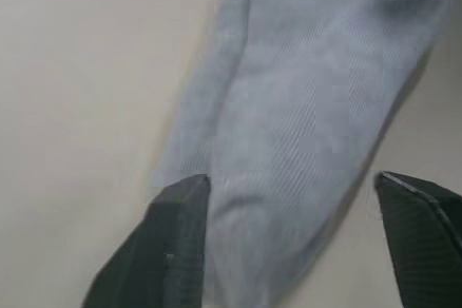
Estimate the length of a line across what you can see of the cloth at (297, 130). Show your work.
Real span ≈ 8.1 cm
Endpoints: (194, 76), (363, 165)
Span in the image = sqrt((363 - 194)^2 + (165 - 76)^2) = 191 px
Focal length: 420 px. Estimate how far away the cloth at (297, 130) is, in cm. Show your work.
Distance = focal length * real span / span in the image = 420 * 8.1 / 191 = 17.8 cm
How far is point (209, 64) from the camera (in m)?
0.18
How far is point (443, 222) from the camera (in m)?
0.07
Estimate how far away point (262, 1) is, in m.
0.20
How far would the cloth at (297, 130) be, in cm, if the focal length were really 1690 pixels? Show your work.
Distance = focal length * real span / span in the image = 1690 * 8.1 / 191 = 71.7 cm
